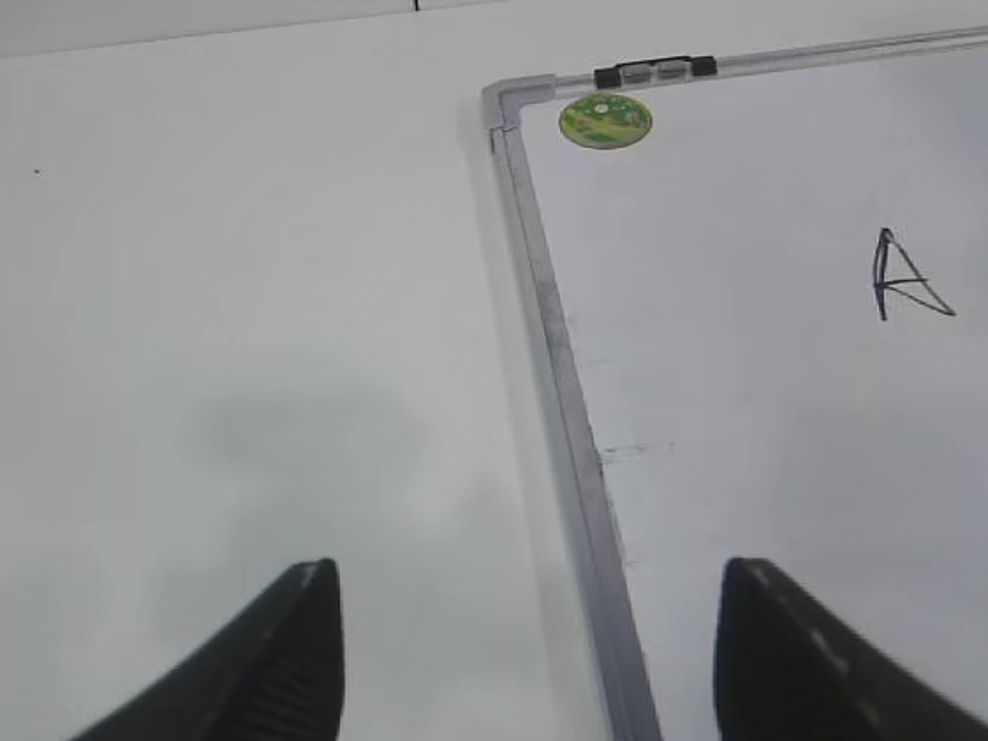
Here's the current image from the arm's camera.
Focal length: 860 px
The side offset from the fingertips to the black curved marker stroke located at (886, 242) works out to 18.8 cm to the right.
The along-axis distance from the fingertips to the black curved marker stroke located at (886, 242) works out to 34.7 cm.
